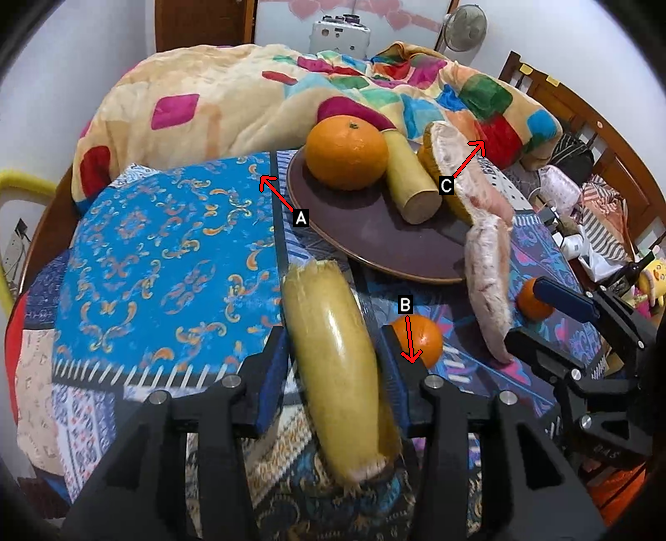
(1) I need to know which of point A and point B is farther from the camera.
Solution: point A
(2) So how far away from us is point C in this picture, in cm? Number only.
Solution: 47.9
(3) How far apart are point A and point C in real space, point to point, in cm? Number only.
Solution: 54.2
